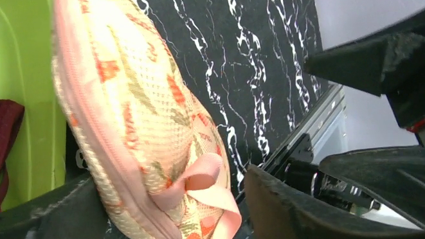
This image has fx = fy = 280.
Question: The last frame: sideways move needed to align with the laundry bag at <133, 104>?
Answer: left 1.7 centimeters

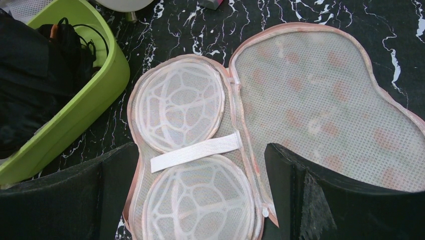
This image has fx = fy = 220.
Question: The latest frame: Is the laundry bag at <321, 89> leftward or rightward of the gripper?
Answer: right

